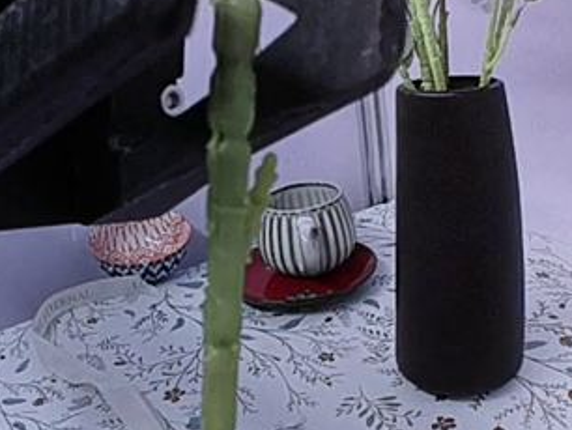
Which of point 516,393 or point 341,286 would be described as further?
point 341,286

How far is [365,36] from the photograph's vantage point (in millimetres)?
80

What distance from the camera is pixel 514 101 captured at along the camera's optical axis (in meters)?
0.68

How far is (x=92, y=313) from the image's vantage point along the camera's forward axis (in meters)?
0.63

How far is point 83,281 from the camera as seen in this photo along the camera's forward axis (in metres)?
0.71

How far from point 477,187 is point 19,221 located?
0.32 m

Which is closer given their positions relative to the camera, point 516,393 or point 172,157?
point 172,157

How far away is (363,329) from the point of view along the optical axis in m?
0.54

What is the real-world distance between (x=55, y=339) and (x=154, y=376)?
14.1 cm

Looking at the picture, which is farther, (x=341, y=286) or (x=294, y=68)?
(x=341, y=286)

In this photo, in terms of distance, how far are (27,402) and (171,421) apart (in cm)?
13.6

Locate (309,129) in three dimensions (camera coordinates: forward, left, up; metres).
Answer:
(0.853, -0.032, 0.114)

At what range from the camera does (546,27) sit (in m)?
0.61

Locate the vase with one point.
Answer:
(458,240)

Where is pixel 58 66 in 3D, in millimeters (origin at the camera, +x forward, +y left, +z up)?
(54, 20, 14)

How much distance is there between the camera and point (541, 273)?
60.2 centimetres

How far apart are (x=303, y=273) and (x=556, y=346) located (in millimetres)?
249

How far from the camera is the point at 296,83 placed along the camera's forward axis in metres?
0.09
